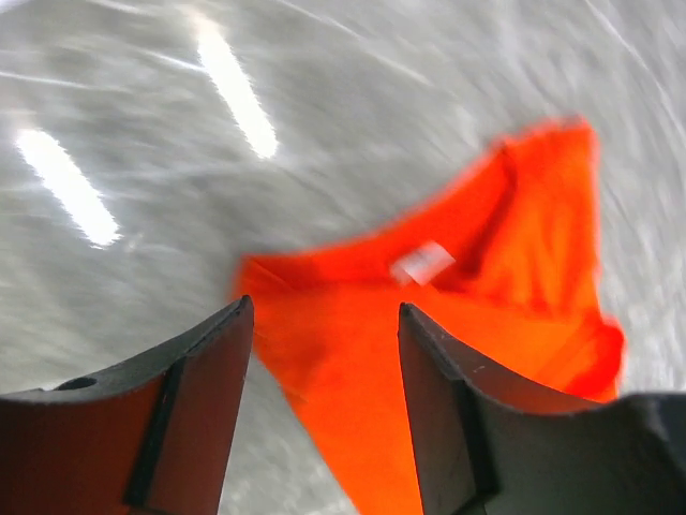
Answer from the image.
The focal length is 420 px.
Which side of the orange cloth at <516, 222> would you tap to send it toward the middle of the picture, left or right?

right

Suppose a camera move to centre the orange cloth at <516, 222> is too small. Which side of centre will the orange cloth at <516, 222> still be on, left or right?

right

